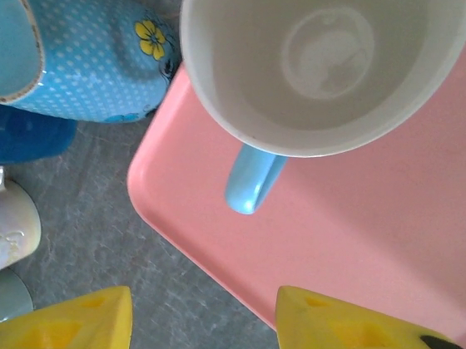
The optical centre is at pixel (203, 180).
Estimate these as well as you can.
From the spot where the gripper fingertips meet, where is the mug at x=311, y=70? I want three numbers in inches, along the camera axes x forward, y right, z down.
=> (3.9, 2.5, -4.0)
What is the vector from the point where the gripper's fingertips close together to the handle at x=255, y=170? Camera axes: x forward, y right, z down. Unit: inches.
=> (1.2, 0.8, -1.5)
